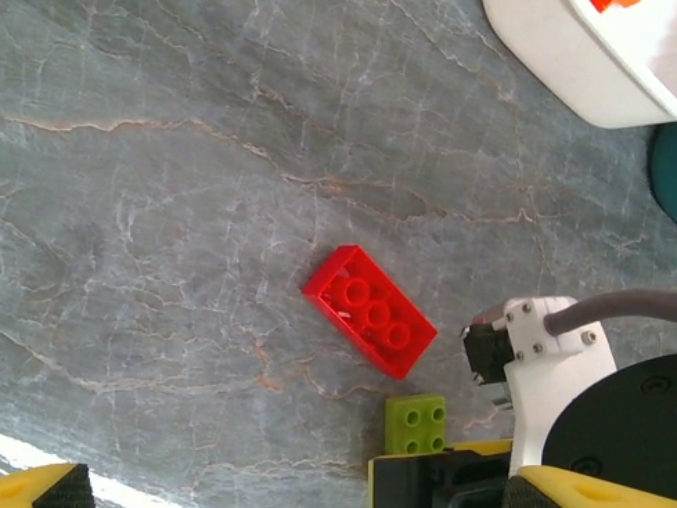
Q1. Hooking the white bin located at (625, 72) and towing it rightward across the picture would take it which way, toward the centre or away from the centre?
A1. Away from the centre.

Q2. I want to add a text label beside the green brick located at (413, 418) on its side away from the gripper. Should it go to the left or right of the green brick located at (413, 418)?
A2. Right.

